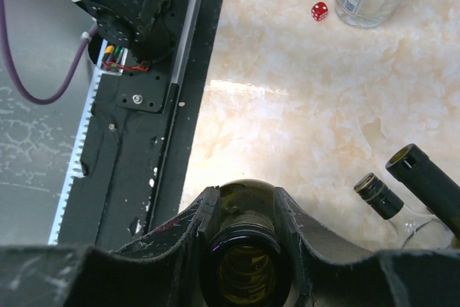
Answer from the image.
Is the width of the black bottle cap at [378, 196] smaller than 4 centimetres?
yes
To be centred horizontally in the shot, must the black bottle cap at [378, 196] move to the right or to the left?
left
